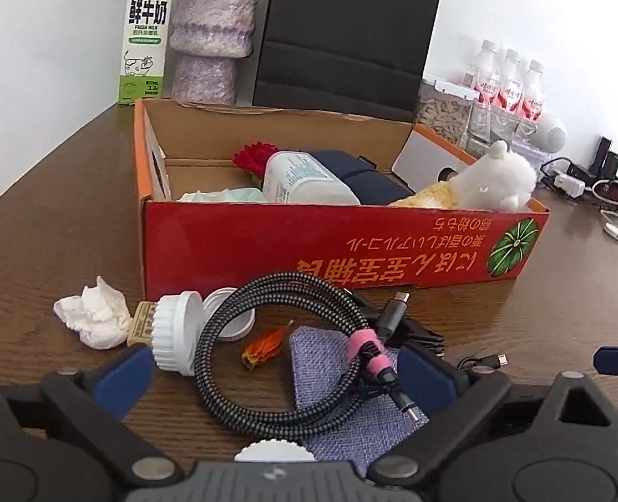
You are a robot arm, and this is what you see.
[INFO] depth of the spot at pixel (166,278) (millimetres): 216
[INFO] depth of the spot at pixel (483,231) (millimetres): 291
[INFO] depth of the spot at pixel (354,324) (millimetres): 207
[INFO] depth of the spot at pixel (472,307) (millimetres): 301
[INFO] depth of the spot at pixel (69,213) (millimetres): 294
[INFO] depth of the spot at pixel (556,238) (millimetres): 477
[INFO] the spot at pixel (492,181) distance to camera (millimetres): 279
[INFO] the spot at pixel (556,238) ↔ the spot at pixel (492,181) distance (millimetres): 278
